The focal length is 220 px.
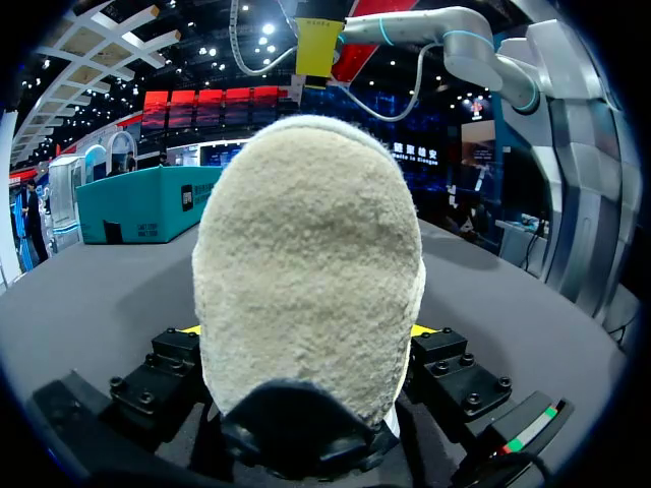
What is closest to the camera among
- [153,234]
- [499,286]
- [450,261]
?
[499,286]

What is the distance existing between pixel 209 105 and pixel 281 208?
5.573 metres

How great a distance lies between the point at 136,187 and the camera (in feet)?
0.922

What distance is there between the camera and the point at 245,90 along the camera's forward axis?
393.5 centimetres

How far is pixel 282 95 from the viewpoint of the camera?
4186mm

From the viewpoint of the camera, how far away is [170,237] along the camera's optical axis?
1.101ft

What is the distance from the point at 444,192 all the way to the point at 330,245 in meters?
3.336

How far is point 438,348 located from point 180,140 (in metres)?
5.641

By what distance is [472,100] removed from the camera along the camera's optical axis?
2.234 meters

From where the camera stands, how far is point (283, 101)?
4.248 meters

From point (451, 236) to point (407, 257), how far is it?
17.95 inches

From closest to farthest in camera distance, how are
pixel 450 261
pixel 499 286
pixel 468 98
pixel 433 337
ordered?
pixel 433 337
pixel 499 286
pixel 450 261
pixel 468 98

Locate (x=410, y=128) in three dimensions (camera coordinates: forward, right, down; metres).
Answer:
(2.364, 1.223, -1.499)

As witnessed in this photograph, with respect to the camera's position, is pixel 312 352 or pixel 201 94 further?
pixel 201 94

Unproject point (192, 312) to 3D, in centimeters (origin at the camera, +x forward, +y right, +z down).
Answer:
(16.1, -11.1, 6.3)

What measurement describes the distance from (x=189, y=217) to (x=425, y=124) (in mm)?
3122

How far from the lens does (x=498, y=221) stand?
85.9 centimetres

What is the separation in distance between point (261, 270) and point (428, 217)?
3.312m

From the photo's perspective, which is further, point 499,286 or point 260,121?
point 260,121

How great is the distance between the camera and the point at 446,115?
8.054ft

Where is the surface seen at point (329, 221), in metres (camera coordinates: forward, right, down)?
(0.052, 0.003, -0.005)

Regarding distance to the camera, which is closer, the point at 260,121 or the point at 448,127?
the point at 448,127

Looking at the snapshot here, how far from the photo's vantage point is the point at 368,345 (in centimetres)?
5.0
